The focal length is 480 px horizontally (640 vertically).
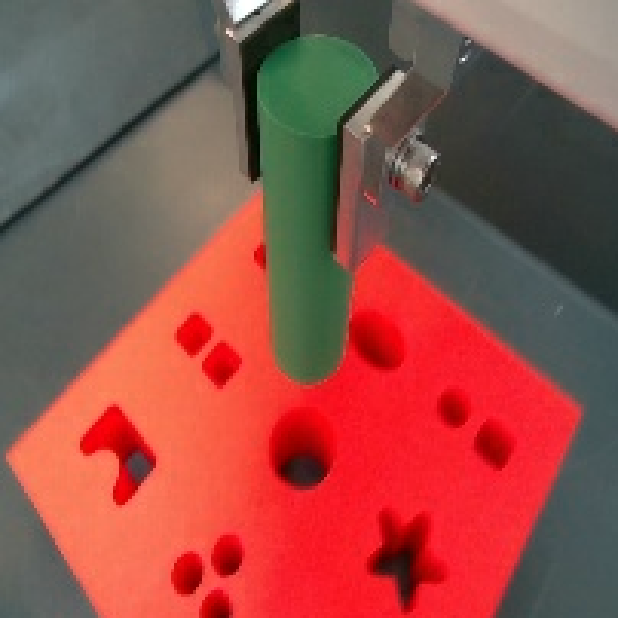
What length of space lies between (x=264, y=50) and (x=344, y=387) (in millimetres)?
177

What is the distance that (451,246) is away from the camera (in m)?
0.39

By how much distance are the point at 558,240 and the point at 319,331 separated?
26.8 centimetres

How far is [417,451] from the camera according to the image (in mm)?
260

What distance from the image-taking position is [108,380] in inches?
10.79

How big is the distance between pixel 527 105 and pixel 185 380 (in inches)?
10.25

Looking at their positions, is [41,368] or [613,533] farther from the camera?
[41,368]

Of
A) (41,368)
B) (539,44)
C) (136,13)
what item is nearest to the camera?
(539,44)

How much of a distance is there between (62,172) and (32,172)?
2.4cm

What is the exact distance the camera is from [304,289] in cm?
15.0

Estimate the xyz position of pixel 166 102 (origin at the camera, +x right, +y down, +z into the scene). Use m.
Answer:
(-0.137, -0.150, 0.449)

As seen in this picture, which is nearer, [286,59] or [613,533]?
[286,59]

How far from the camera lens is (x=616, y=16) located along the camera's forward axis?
6.2cm

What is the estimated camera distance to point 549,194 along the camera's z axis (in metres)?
0.34

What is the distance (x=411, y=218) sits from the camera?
0.40 meters

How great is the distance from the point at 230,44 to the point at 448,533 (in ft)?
0.66

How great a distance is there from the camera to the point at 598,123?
301mm

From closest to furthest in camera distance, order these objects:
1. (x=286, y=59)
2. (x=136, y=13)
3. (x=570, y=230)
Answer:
(x=286, y=59), (x=570, y=230), (x=136, y=13)

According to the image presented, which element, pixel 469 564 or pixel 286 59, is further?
pixel 469 564

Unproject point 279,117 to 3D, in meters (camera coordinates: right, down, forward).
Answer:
(-0.007, -0.035, 0.114)

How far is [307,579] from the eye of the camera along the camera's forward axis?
0.23 m

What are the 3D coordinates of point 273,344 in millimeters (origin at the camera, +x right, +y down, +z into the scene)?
(-14, 10, 185)

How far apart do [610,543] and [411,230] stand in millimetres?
206
